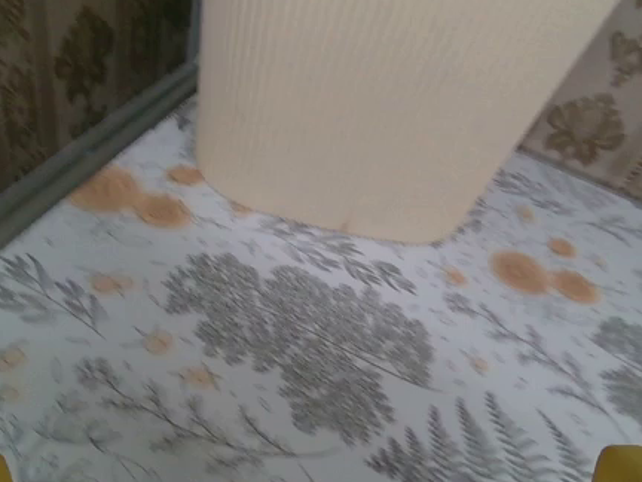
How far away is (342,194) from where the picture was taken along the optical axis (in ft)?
1.178

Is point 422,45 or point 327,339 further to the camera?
point 327,339

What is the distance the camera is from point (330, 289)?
1.143ft

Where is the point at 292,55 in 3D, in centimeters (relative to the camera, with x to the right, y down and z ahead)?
(-1.5, -9.3, 29.7)

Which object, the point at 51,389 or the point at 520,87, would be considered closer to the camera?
the point at 51,389

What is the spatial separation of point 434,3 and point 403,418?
0.201 meters

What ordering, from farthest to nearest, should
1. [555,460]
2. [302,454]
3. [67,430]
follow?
1. [555,460]
2. [302,454]
3. [67,430]

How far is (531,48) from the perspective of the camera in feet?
0.943

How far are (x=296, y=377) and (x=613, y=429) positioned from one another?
18.3 centimetres

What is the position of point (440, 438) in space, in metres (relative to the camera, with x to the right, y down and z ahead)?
(0.061, 0.101, 0.295)

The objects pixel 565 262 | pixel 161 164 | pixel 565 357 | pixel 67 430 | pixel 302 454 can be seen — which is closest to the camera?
pixel 67 430

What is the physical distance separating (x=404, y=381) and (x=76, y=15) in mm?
331

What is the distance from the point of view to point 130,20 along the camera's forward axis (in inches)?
18.23

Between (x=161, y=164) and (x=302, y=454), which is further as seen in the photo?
(x=161, y=164)

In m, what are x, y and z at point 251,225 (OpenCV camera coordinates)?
(-0.045, -0.010, 0.370)

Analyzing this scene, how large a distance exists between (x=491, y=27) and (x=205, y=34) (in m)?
0.150

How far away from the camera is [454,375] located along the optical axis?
326 mm

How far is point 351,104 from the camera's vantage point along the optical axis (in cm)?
31.1

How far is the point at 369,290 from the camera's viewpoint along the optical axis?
0.355 metres

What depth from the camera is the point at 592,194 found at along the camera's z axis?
501 mm

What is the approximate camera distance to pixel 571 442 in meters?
0.314

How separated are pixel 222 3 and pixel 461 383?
0.784ft

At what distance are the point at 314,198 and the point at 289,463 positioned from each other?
16.4 centimetres
